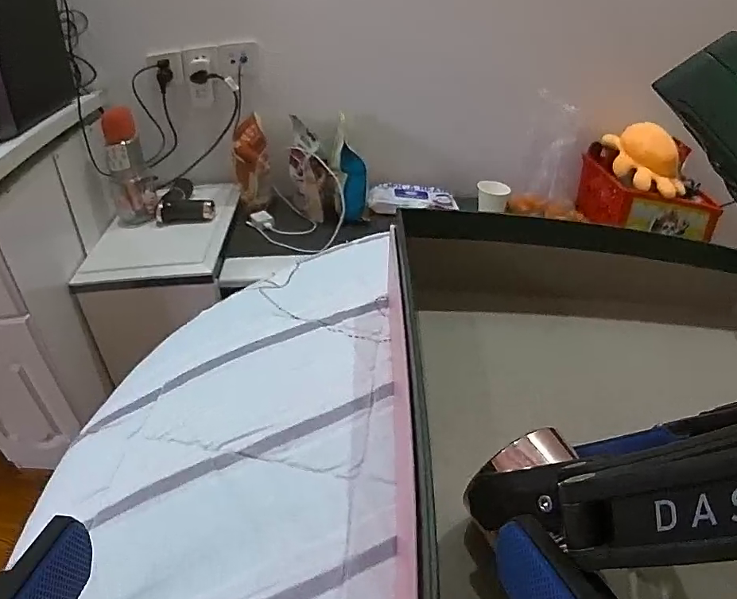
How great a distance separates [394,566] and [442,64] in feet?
3.385

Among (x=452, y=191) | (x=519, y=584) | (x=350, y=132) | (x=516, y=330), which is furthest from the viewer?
(x=452, y=191)

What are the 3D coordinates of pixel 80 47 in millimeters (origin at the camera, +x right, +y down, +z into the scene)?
(-618, -616, 879)

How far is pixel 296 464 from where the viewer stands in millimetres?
197

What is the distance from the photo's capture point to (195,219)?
0.954 m

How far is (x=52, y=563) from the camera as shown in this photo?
0.072m

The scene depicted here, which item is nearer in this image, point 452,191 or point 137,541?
point 137,541

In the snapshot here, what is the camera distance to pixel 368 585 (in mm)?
156

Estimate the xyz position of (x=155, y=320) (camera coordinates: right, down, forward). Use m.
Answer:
(-0.403, 0.033, 0.870)

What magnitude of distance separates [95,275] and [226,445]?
0.776 metres

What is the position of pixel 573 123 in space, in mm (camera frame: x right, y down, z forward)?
(451, -390, 953)

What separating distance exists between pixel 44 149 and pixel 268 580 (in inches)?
35.48

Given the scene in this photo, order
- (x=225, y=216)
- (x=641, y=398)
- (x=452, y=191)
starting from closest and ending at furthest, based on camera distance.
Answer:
(x=641, y=398) → (x=225, y=216) → (x=452, y=191)

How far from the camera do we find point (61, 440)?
2.775 feet

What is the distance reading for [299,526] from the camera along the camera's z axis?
0.174 metres

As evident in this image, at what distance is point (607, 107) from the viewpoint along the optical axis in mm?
1022

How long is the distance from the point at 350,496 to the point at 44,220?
813 millimetres

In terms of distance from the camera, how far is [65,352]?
0.784m

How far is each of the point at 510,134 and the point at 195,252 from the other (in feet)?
2.429

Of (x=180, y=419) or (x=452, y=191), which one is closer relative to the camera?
(x=180, y=419)

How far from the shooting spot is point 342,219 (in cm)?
100.2

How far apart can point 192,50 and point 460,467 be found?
103.8 cm

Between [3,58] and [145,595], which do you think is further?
[3,58]
